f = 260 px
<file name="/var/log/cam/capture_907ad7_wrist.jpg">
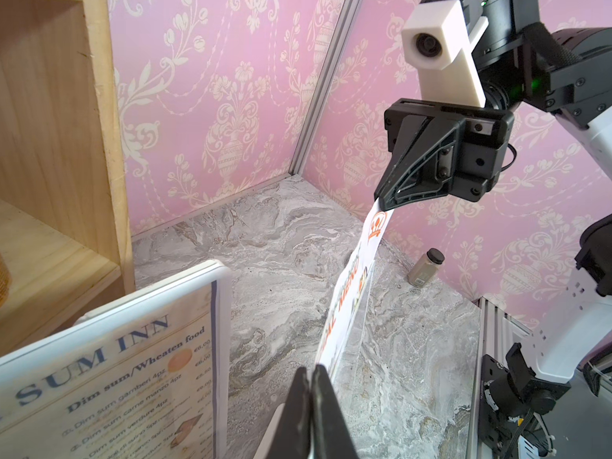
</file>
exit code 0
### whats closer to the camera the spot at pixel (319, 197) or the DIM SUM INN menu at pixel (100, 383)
The DIM SUM INN menu at pixel (100, 383).

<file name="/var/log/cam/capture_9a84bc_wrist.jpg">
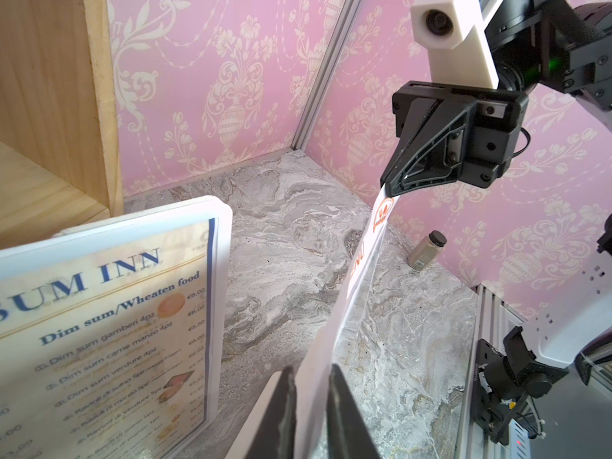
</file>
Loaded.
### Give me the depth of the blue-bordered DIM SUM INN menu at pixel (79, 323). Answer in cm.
14.5cm.

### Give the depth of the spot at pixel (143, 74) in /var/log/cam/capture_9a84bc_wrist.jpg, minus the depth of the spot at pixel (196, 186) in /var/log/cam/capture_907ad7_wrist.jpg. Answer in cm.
-21.5cm.

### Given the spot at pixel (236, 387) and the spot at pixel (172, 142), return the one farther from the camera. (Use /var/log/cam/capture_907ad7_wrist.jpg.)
The spot at pixel (172, 142).

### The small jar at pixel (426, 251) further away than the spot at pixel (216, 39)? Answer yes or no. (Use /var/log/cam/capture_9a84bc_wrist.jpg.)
Yes.

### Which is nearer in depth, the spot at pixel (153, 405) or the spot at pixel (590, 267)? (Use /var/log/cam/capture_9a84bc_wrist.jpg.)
The spot at pixel (153, 405).

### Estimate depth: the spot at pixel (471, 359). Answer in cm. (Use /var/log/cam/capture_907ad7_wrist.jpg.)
60.8cm.

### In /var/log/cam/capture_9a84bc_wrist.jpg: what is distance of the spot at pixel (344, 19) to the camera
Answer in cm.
71.5cm.

